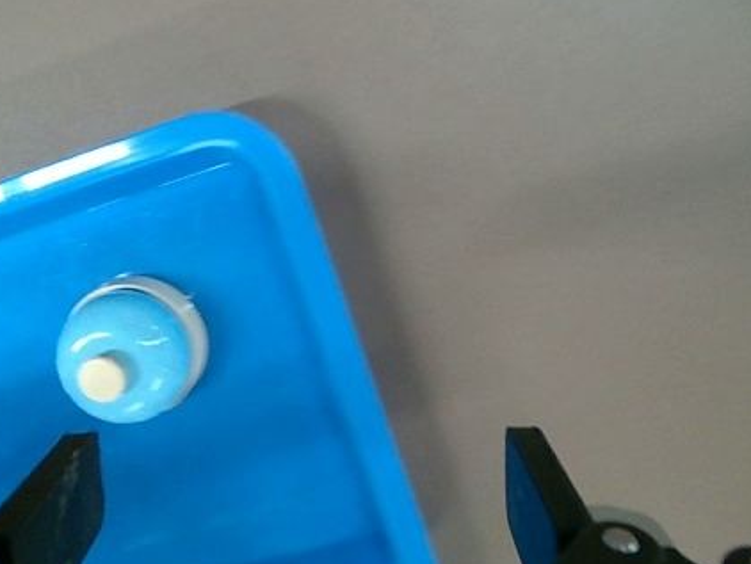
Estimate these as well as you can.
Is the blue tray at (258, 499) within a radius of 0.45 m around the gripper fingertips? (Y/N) Y.
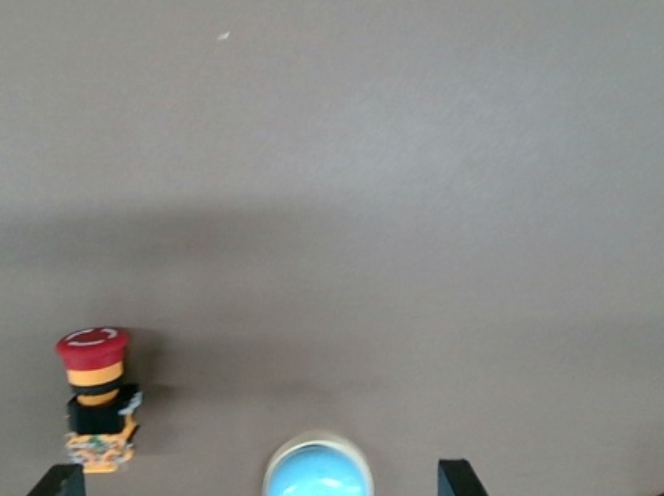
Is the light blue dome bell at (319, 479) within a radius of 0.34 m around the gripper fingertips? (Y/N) Y.
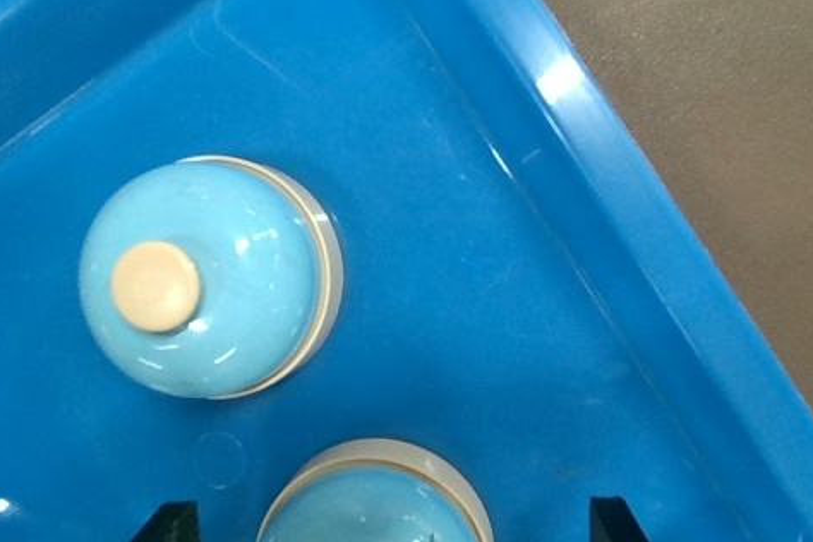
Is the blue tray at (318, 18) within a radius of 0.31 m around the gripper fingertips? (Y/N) Y.
